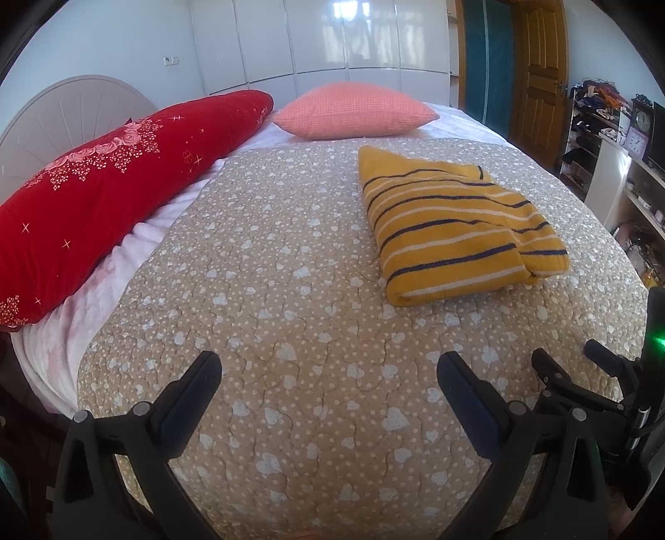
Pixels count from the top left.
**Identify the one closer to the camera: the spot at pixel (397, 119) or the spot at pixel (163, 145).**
The spot at pixel (163, 145)

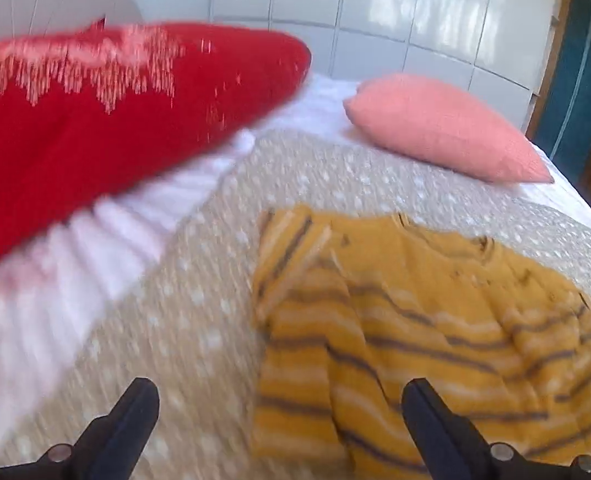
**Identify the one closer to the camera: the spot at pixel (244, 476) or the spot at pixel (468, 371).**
The spot at pixel (244, 476)

